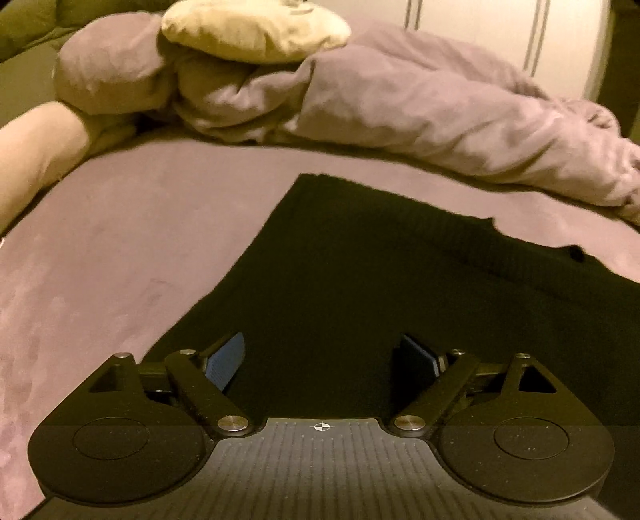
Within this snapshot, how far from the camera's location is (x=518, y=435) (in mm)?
49

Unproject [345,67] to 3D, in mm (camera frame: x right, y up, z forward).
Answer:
(35, 274, 346)

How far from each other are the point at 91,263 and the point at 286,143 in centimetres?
31.2

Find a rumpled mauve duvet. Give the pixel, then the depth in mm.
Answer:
(399, 108), 351 mm

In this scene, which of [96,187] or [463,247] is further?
[96,187]

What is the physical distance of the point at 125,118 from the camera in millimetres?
411

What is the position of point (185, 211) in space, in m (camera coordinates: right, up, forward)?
(-0.140, 0.057, 0.287)

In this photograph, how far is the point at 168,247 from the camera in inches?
9.82

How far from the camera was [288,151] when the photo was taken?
39.9 centimetres

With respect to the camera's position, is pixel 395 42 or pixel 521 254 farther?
pixel 395 42

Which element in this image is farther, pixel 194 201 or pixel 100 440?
pixel 194 201

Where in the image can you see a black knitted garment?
(379, 279)

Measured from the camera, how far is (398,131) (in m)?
0.358

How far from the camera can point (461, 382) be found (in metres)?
0.078

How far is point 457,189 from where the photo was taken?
35.9 cm

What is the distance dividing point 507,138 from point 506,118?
0.033m

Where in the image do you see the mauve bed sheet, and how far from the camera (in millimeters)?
(120, 260), 233 millimeters

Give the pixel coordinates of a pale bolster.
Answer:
(33, 147)

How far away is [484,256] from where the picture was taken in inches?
8.46

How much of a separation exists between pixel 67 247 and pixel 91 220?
0.046m

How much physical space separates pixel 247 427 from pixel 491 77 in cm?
79.5

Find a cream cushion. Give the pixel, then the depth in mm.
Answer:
(253,27), 306 mm
